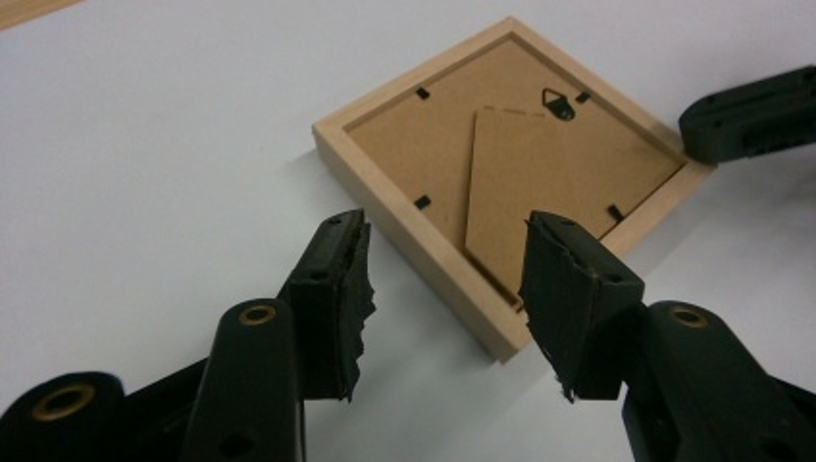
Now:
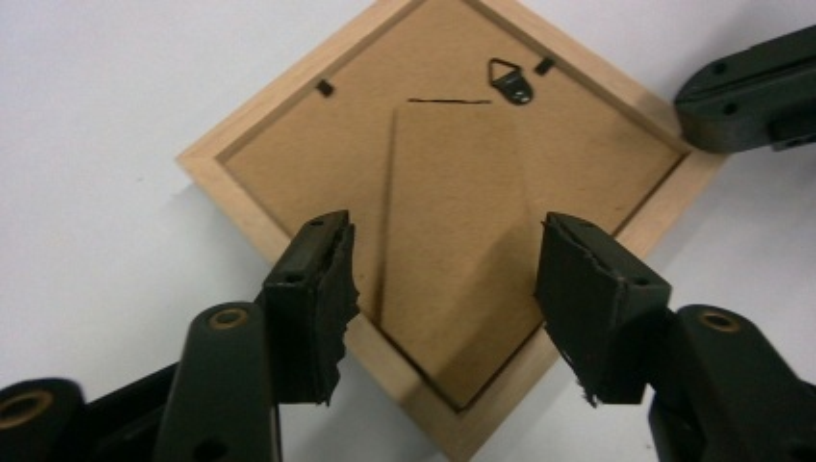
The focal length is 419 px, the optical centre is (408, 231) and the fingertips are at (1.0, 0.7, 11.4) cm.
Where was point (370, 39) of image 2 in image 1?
[457, 65]
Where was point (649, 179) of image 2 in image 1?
[657, 180]
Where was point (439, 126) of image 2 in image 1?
[507, 127]
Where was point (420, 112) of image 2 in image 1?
[493, 116]
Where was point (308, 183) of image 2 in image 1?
[409, 155]
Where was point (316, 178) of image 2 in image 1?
[415, 151]
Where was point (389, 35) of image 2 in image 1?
[470, 65]
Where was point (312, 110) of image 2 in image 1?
[413, 107]
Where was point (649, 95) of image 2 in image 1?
[659, 124]
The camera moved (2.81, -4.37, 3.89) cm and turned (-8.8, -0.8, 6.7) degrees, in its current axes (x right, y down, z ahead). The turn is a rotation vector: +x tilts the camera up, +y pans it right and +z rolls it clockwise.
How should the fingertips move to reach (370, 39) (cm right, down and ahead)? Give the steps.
Match in image 1: (457, 65)
Lens distortion: small
Corrected for the turn = (457, 65) rotated by (8.8, 0.8, -6.7) degrees = (442, -21)
Shift in x = 442 - 370 = 72 px
Pixels from centre = 442 - 408 = 34 px
Depth = (focal length * move right - pixels from centre * move ahead) / shift = (419 * 2.81 - 34 * 3.89) / 72 = (1177.39 - 132.26) / 72 = 1045.13 / 72 = 14.5 cm
Right of the camera = (x - centre x) * depth / focal length = (370 - 408) * 14.5 / 419 = -1.3 cm
Down from the camera = (y - centre y) * depth / focal length = (39 - 231) * 14.5 / 419 = -6.6 cm
From the fingertips = (right, down, depth) - fingertips = (-1.3, -6.6, 14.5) - (1.0, 0.7, 11.4) = (-2.3, -7.3, 3.1) cm
Would the fingertips close on that exact spot? no
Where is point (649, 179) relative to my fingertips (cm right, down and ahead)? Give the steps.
Match in image 1: (657, 180)
Lens distortion: small
Corrected for the turn = (657, 180) rotated by (8.8, 0.8, -6.7) degrees = (663, 81)
Shift in y = 81 - 179 = -98 px
Pixels from centre = 81 - 231 = -150 px
Depth = (focal length * move down - pixels from centre * move ahead) / shift = (419 * (-4.37) - (-150) * 3.89) / (-98) = (-1831.03 - (-583.5)) / (-98) = -1247.53 / (-98) = 12.7 cm
Right of the camera = (x - centre x) * depth / focal length = (649 - 408) * 12.7 / 419 = 7.3 cm
Down from the camera = (y - centre y) * depth / focal length = (179 - 231) * 12.7 / 419 = -1.6 cm
From the fingertips = (right, down, depth) - fingertips = (7.3, -1.6, 12.7) - (1.0, 0.7, 11.4) = (6.3, -2.3, 1.3) cm
Would the fingertips close on that exact spot? no
